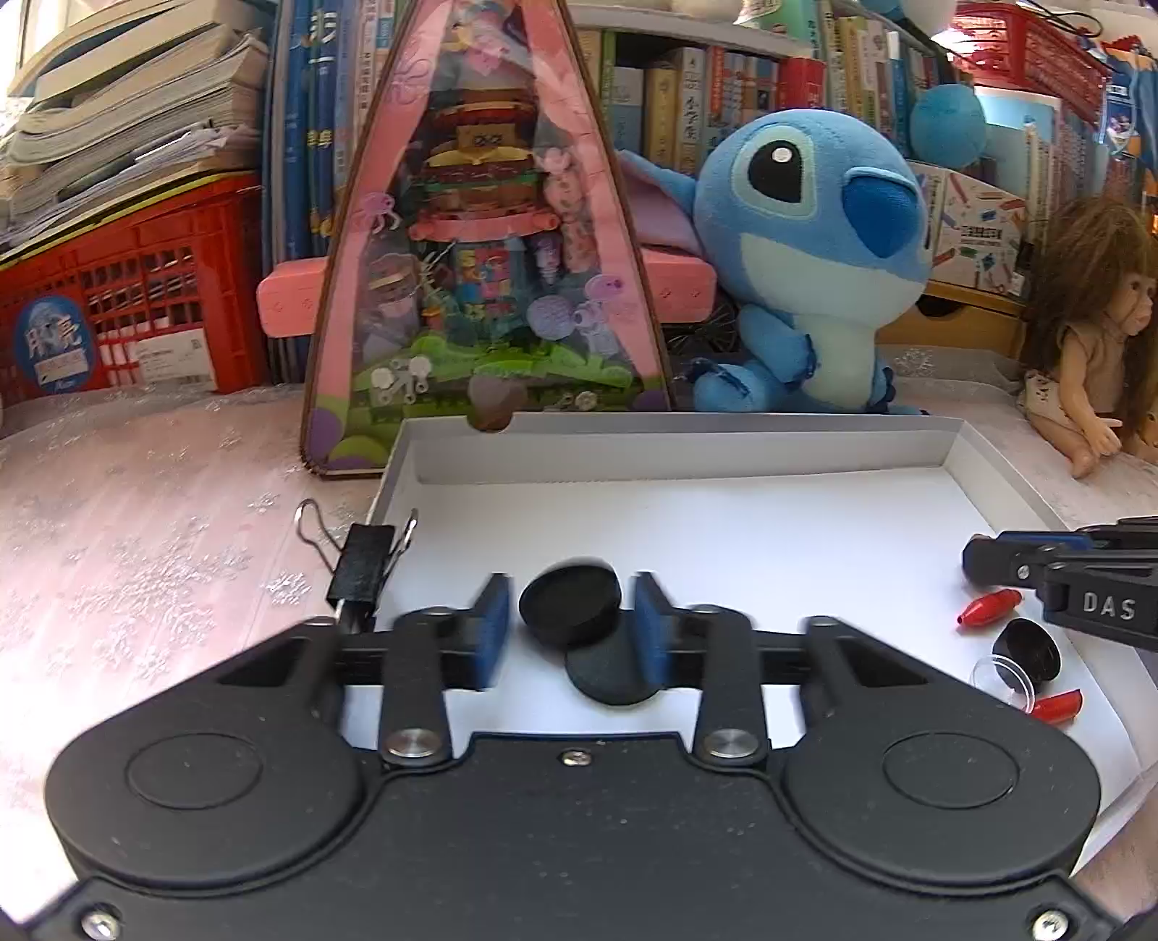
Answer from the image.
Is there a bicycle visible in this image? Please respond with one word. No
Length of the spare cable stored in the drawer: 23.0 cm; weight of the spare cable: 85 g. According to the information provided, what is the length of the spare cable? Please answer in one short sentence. The spare cable is 23.0 cm long.
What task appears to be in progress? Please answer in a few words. Handling a round black object
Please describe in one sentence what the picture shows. A black gripper is positioned over a shallow white tray containing small black and red items, with toys, a doll and shelves of books in the background.
Tell me which of the black disc at (570, 605) and the shallow white box lid at (724, 449) sits nearer to the lens. The black disc is the nearer one.
Can the hand, opened 0.074m, get around the black disc at (570, 605)? Yes
